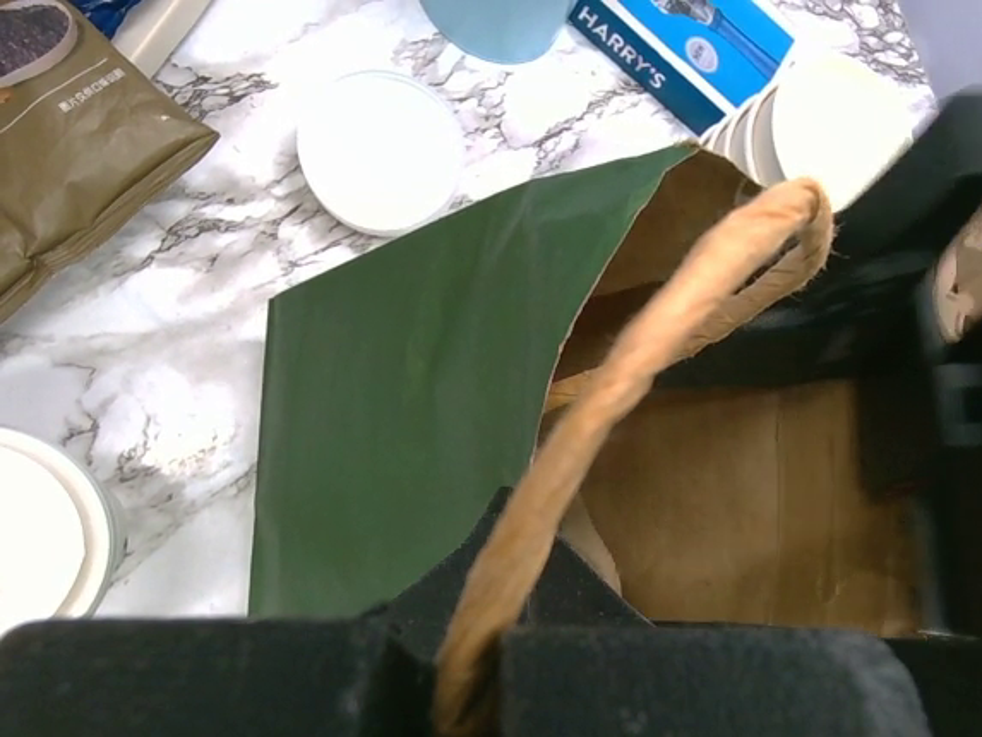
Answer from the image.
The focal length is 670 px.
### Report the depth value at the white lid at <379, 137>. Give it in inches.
about 15.4 in

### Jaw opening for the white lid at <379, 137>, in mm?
about 94 mm

